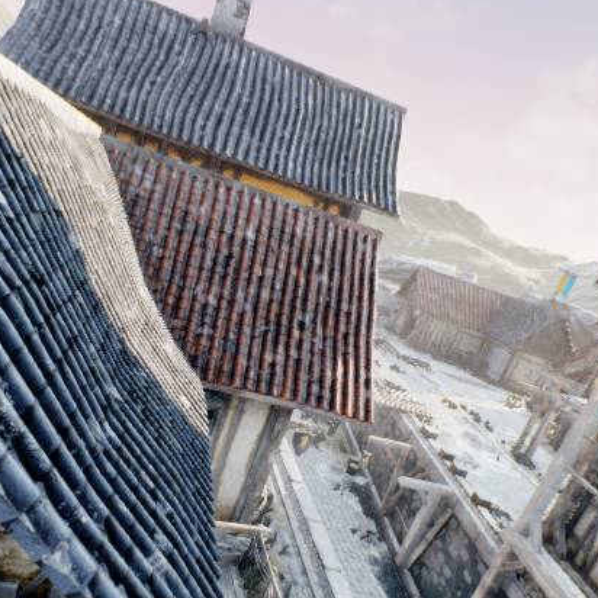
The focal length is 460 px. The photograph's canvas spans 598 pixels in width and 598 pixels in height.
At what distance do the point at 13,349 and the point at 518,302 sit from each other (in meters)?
40.8

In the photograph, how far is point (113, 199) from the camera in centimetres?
681

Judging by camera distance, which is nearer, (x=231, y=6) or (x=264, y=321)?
(x=264, y=321)

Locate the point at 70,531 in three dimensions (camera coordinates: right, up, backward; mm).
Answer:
(-882, -898, -1612)

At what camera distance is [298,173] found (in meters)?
12.1

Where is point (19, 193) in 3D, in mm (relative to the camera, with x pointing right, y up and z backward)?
(-1770, 659, -2853)

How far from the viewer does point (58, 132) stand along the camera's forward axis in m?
4.79

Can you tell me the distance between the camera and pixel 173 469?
3.31 metres

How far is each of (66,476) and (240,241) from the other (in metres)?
6.73

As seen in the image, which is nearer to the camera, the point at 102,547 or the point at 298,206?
the point at 102,547

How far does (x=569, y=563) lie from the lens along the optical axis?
34.2 feet

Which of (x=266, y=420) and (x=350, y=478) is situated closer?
(x=266, y=420)

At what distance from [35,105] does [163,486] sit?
3.62m

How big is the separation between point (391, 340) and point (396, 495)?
70.3ft

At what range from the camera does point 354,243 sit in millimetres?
9415

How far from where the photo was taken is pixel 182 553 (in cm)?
264

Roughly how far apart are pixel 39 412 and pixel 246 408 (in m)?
6.02

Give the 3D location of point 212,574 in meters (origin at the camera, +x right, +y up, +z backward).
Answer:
(-0.60, -1.92, -2.99)

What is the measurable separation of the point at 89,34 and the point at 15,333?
12026mm

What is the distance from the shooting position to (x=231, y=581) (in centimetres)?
733

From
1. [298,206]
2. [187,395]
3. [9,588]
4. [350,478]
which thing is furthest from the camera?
[350,478]

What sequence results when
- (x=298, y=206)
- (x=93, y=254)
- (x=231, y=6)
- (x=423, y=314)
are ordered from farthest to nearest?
1. (x=423, y=314)
2. (x=231, y=6)
3. (x=298, y=206)
4. (x=93, y=254)

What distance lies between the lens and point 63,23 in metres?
11.2
